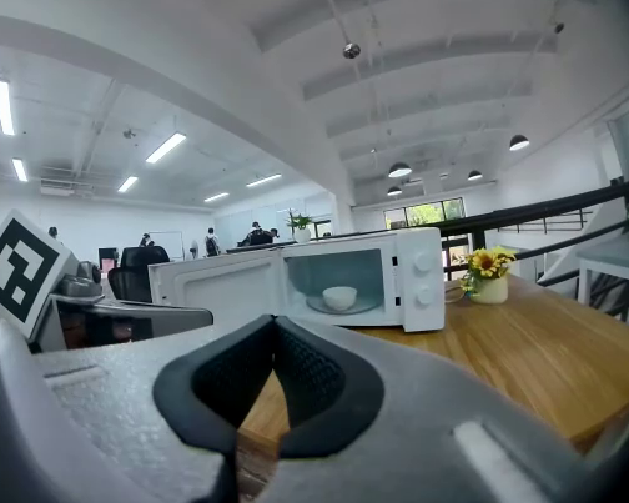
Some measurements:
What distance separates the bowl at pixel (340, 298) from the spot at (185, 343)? I get 50.8 centimeters.
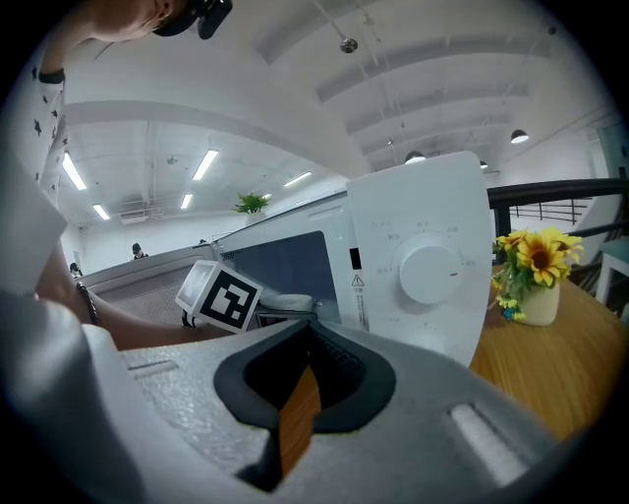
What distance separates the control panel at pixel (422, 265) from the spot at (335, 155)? I get 327.8 centimeters.
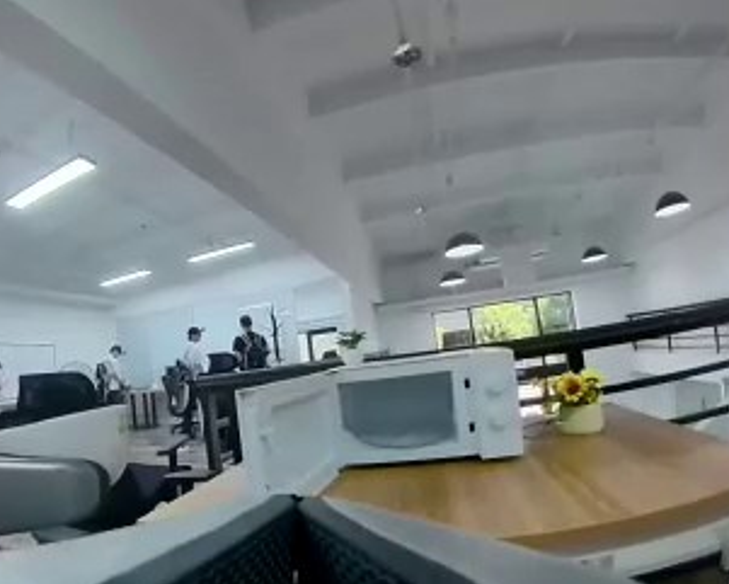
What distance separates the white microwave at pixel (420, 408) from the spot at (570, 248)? I get 623.9 centimeters.
